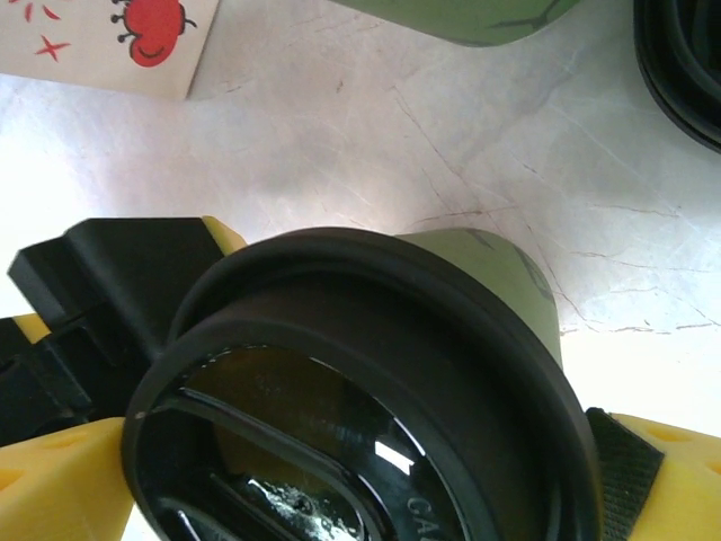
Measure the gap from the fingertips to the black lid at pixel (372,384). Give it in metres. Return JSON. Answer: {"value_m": 0.039}
